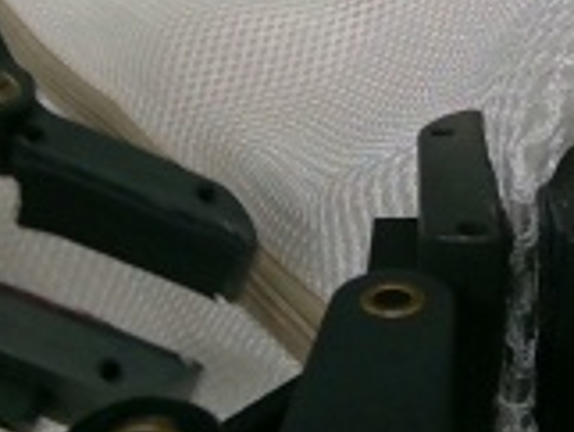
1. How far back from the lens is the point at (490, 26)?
8.7 in
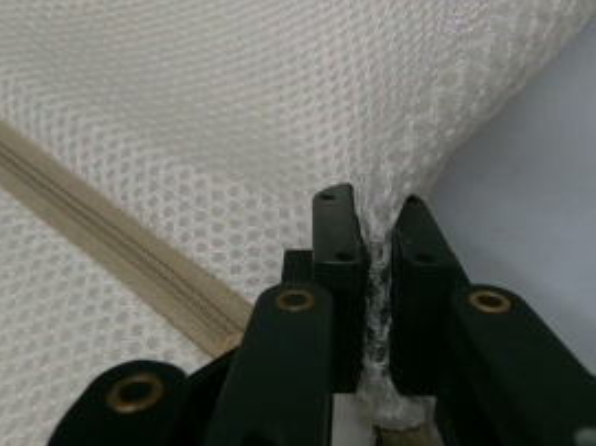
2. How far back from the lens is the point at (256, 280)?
4.9 in
